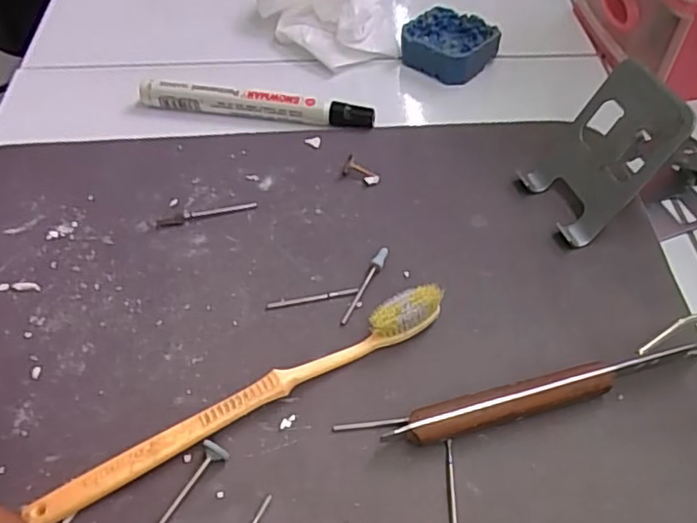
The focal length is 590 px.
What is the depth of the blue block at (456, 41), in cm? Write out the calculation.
Edge pixels: (400, 44), (499, 44)
True span ~ 6.8 cm
Span in pixels = 499 - 400 = 99 px
Distance from the camera = focal length * true span / span in pixels = 590 * 6.8 / 99 = 40.5 cm
